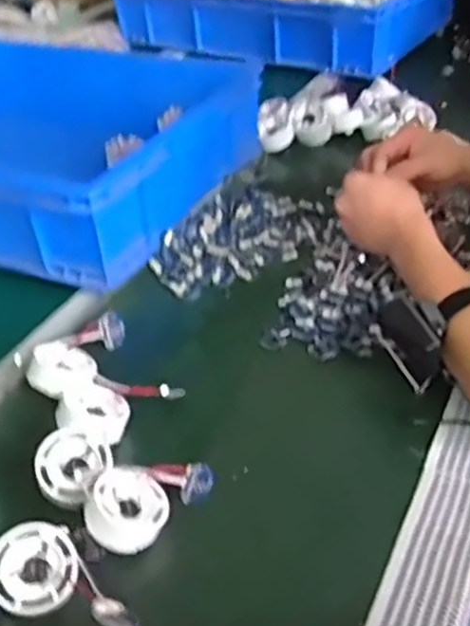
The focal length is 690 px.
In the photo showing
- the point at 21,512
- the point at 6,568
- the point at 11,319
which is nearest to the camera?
the point at 6,568

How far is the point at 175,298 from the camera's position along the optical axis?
0.733m

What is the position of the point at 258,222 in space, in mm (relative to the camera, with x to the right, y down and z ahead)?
(29, -109, 842)

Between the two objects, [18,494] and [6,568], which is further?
[18,494]

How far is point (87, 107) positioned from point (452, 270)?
2.270ft

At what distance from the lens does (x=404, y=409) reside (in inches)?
23.17

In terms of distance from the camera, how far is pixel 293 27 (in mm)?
1245

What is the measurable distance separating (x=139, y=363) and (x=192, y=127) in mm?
320

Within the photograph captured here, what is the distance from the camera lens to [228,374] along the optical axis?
0.636 meters

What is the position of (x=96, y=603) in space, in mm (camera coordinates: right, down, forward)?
(-85, 178, 421)

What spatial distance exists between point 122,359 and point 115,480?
0.557 feet

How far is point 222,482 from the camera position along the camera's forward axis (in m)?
0.541

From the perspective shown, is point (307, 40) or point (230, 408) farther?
point (307, 40)

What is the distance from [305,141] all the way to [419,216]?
0.437m

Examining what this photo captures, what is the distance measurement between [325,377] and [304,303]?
3.89 inches

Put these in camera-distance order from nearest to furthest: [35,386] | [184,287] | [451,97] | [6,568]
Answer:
[6,568] → [35,386] → [184,287] → [451,97]

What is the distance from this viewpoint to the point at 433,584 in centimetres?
46.1

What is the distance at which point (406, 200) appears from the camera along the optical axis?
2.165 ft

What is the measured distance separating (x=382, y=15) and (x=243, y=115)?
0.423 metres

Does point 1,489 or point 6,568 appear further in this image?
point 1,489

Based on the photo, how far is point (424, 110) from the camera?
1051 millimetres

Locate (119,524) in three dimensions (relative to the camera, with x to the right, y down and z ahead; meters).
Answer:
(-0.080, 0.147, 0.478)

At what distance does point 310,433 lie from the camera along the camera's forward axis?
1.884ft
